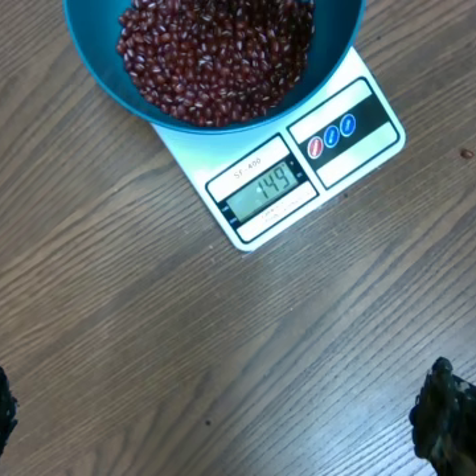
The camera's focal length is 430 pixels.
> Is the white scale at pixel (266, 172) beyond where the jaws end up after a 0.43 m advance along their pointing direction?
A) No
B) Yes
A
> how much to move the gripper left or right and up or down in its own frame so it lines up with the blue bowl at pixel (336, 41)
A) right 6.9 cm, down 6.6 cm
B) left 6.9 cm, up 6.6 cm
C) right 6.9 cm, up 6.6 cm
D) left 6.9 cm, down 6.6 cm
C
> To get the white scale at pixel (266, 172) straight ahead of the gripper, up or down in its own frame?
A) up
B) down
B
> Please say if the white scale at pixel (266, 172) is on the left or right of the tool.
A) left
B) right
B
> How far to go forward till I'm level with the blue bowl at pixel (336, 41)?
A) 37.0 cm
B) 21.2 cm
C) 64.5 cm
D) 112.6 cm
B
